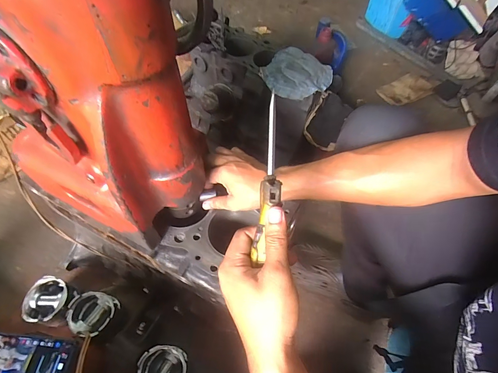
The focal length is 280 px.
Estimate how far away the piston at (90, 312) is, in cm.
63.7
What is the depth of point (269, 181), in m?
0.26
